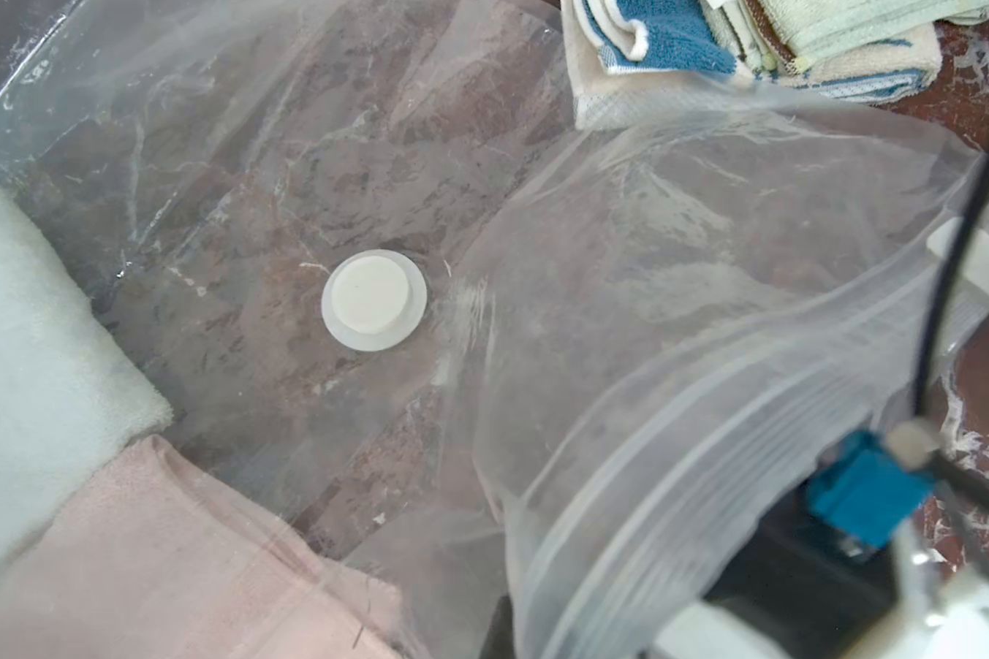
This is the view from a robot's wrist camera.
Input: Does the round valve cap at pixel [373, 299] measure wider than 4.1 cm across?
Output: yep
